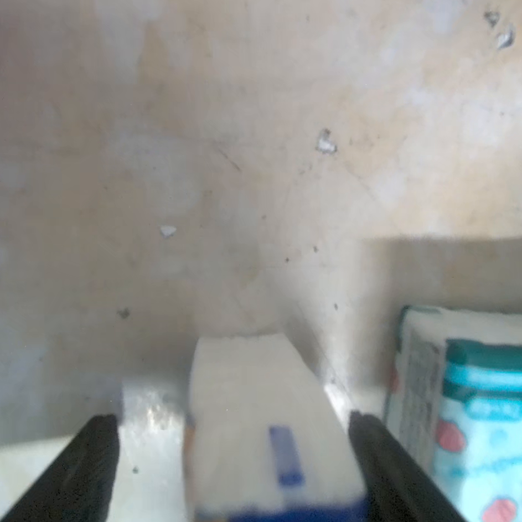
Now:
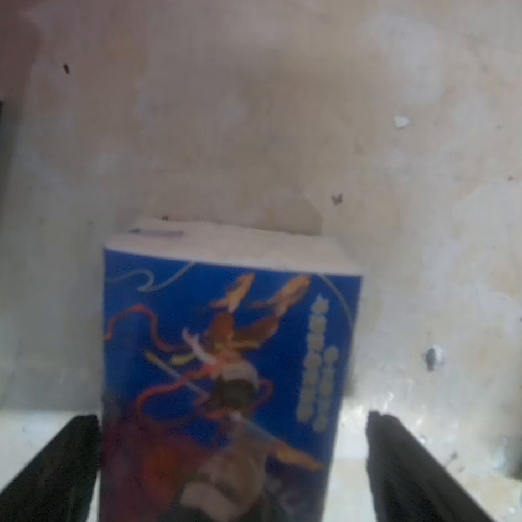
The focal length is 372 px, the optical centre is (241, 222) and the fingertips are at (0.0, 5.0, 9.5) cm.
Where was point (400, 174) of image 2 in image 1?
[180, 277]
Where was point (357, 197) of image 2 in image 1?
[143, 307]
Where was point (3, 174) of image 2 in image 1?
out of view
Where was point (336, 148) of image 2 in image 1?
[110, 267]
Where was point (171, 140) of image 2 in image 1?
out of view
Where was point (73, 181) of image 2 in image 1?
out of view
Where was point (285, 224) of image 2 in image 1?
[78, 347]
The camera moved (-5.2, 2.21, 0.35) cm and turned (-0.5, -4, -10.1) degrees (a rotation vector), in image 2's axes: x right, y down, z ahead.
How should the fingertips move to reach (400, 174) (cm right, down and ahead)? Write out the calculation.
In image 1: (180, 277)
Lens distortion: small
With the camera's turn undone = (180, 277) rotated by (0.5, 4, 10.1) degrees = (198, 264)
Disparity in x = 198 − 400 = -202 px
Pixels from centre = 198 − 241 = -43 px
Depth = (focal length × move right − pixels from centre × move ahead) ÷ disparity = (372 × (-5.2) − (-43) × 0.35) ÷ (-202) = (-1934.4 − (-15.05)) ÷ (-202) = -1919.35 ÷ (-202) = 9.5 cm
Right of the camera = (x − centre x) × depth ÷ focal length = (400 − 241) × 9.5 ÷ 372 = 4.1 cm
Down from the camera = (y − centre y) × depth ÷ focal length = (174 − 222) × 9.5 ÷ 372 = -1.2 cm
From the fingertips = (right, down, depth) − fingertips = (4.1, -1.2, 9.5) − (0.0, 5.0, 9.5) = (4.1, -6.2, 0.0) cm
Between the fingers? no
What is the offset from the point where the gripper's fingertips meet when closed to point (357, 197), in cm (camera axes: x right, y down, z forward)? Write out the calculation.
In image 1: (143, 307)
Lens distortion: small
With the camera's turn undone = (143, 307) rotated by (0.5, 4, 10.1) degrees = (158, 286)
Disparity in x = 158 − 357 = -199 px
Pixels from centre = 158 − 241 = -83 px
Depth = (focal length × move right − pixels from centre × move ahead) ÷ disparity = (372 × (-5.2) − (-83) × 0.35) ÷ (-199) = (-1934.4 − (-29.05)) ÷ (-199) = -1905.35 ÷ (-199) = 9.6 cm
Right of the camera = (x − centre x) × depth ÷ focal length = (357 − 241) × 9.6 ÷ 372 = 3.0 cm
Down from the camera = (y − centre y) × depth ÷ focal length = (197 − 222) × 9.6 ÷ 372 = -0.6 cm
From the fingertips = (right, down, depth) − fingertips = (3.0, -0.6, 9.6) − (0.0, 5.0, 9.5) = (3.0, -5.6, 0.1) cm
Between the fingers? no
